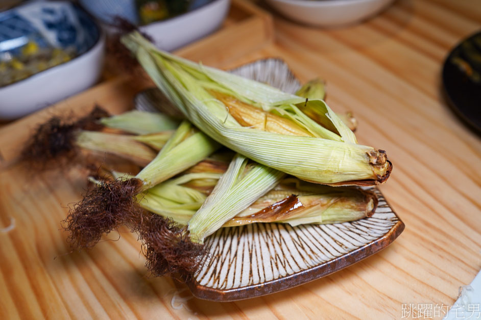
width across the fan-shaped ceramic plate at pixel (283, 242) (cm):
13
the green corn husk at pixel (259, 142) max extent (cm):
18
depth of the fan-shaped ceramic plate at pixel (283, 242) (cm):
38
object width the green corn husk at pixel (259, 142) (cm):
4
